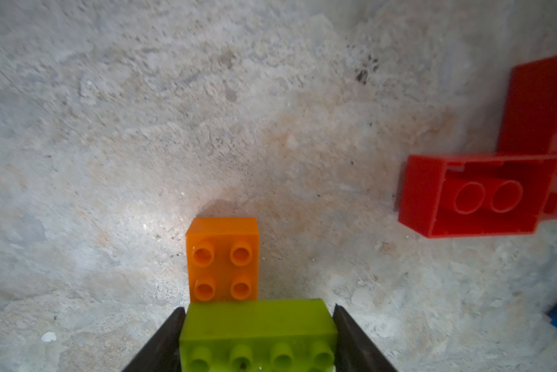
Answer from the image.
gap fingertips the lime lego brick located at x=256, y=335 - 20 millimeters
jaw tips to the orange brick located at x=222, y=257 forward along the gripper's pointing direction - 6 millimeters
up-down alignment to the orange brick located at x=222, y=257, tool frame - 27 millimeters up
the orange brick located at x=222, y=257 sideways correction - 15 millimeters to the left
